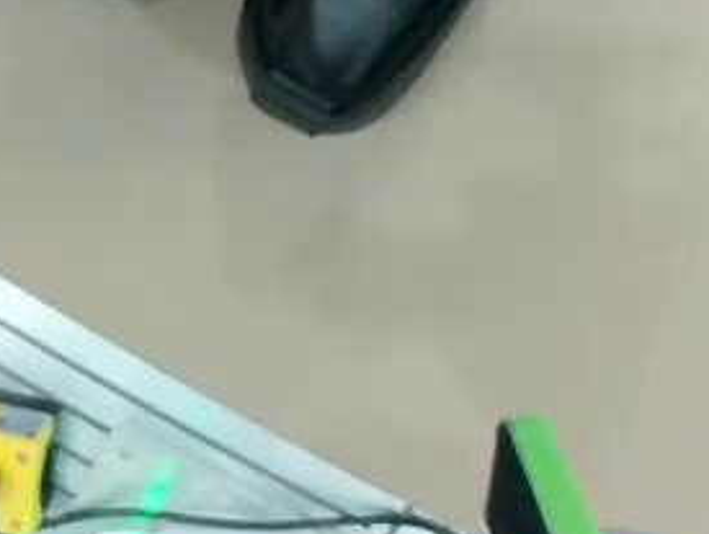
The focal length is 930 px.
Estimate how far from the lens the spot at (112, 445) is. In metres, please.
0.593 metres

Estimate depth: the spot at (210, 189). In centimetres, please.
41.5 centimetres

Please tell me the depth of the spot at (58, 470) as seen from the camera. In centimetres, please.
60.0 centimetres

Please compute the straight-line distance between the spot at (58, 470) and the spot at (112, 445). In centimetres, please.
4.6 centimetres

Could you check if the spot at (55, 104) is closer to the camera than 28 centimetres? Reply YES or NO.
NO

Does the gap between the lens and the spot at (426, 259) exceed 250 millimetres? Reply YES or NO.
YES

